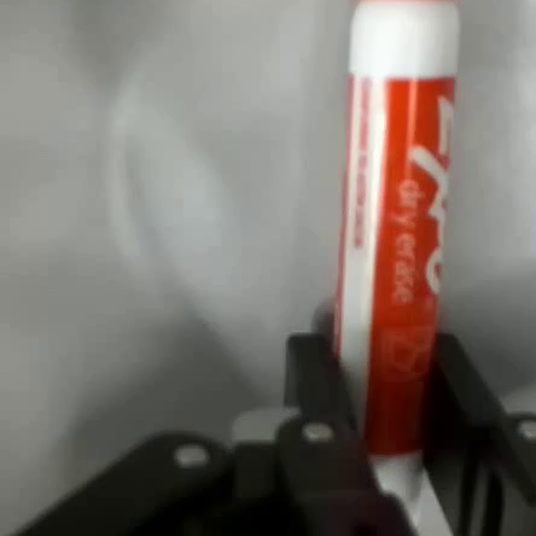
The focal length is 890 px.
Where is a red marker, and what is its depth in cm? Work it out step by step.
Location: (403, 161)
Opposite edges: (344, 185), (447, 189)
Apparent size = √((447 − 344)² + (189 − 185)²) = 103 px
Actual size ≈ 1.6 cm
Depth = focal length × actual size / apparent size = 890 × 1.6 / 103 = 13.8 cm
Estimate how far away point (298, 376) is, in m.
0.150
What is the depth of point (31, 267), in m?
0.156
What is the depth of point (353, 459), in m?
0.120
